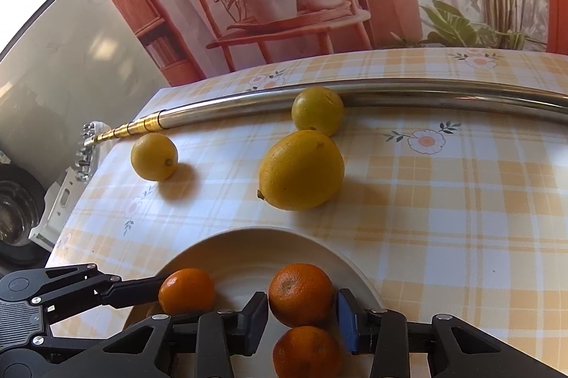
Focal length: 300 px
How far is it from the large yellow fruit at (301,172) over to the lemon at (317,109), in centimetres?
7.9 centimetres
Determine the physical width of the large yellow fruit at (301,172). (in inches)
2.3 inches
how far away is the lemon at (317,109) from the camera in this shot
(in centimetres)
23.6 centimetres
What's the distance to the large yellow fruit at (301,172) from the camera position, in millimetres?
191 millimetres
